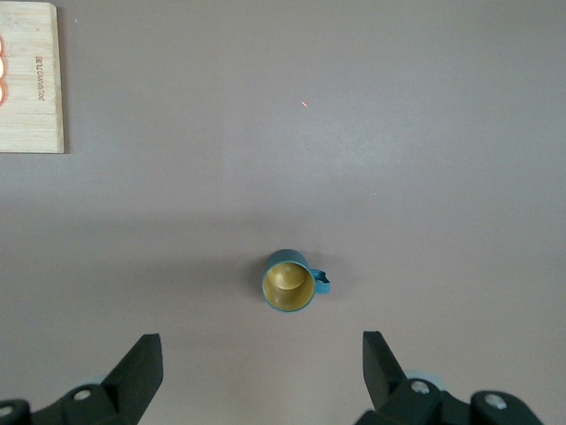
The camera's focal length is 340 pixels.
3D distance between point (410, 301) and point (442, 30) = 465 millimeters
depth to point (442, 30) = 559 millimeters
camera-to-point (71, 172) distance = 593 millimeters
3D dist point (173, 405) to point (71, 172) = 469 millimeters
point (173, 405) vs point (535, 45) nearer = point (535, 45)
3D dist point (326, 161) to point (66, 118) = 452 millimeters
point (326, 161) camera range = 588 millimeters
